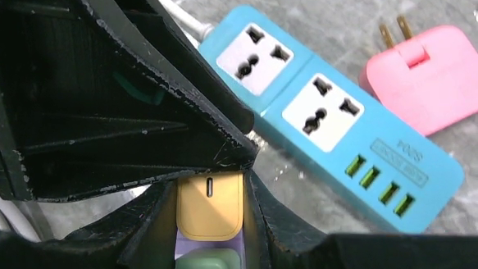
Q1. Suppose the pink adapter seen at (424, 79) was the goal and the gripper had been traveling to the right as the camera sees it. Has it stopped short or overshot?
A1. stopped short

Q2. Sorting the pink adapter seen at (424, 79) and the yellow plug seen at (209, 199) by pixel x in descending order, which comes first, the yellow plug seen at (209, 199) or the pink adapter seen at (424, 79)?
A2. the pink adapter

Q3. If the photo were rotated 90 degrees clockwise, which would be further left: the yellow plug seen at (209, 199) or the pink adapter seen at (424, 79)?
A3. the yellow plug

